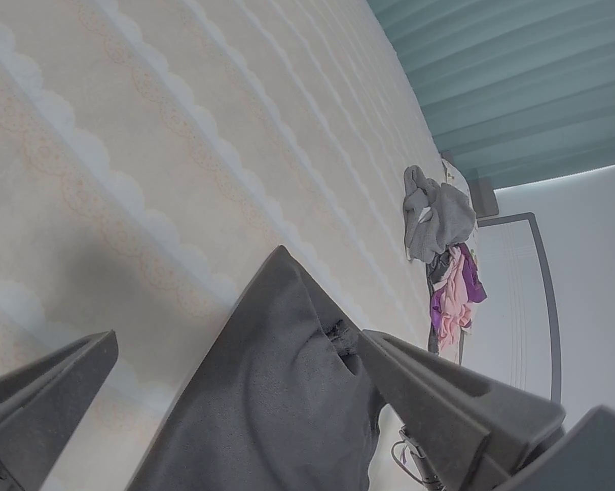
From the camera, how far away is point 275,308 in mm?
181

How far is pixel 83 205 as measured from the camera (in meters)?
0.094

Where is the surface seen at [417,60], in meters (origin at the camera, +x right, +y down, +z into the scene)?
(0.656, -0.969, 1.226)

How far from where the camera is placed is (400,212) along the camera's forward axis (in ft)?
1.608

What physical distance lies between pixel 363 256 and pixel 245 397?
0.745 feet

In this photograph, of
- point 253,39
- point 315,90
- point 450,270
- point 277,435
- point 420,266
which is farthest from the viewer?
point 450,270

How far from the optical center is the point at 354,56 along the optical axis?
0.445 metres

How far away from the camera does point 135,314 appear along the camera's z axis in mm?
115

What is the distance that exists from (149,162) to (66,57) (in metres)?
0.080

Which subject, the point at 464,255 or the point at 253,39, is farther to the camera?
the point at 464,255

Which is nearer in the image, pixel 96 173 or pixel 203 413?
pixel 96 173

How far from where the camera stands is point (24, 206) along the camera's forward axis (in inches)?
2.80

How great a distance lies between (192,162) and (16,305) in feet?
0.413

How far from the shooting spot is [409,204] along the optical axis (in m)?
0.508

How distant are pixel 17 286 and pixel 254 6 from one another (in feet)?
1.067

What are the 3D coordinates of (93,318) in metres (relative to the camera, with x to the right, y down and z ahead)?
(-0.098, 0.038, 0.097)

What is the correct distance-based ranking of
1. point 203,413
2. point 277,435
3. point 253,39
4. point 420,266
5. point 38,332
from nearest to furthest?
1. point 38,332
2. point 203,413
3. point 277,435
4. point 253,39
5. point 420,266

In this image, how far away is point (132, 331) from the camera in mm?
113

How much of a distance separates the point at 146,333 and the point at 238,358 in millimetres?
58

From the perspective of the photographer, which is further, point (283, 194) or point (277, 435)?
point (283, 194)

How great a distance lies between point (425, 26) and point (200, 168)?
61.86 inches

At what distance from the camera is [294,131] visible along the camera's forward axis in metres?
0.242

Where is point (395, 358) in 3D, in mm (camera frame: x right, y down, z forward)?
(28, 35, 81)
